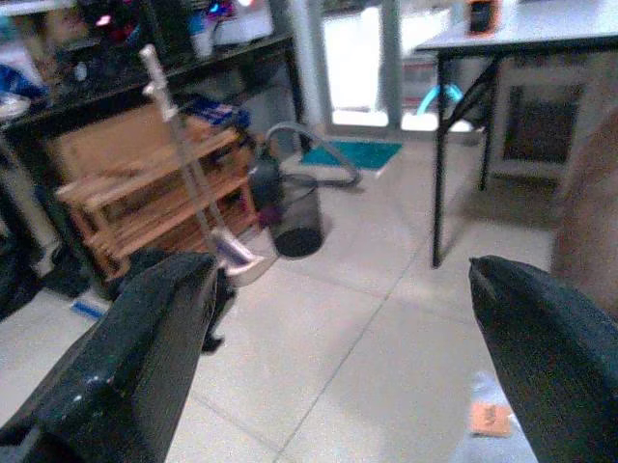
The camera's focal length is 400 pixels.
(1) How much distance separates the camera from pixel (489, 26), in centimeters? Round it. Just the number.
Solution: 90
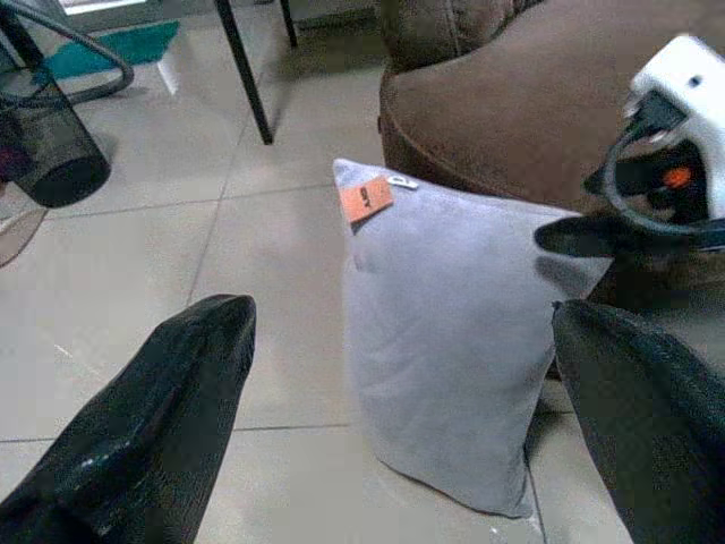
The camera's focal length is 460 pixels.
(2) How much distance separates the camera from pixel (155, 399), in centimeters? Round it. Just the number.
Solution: 6
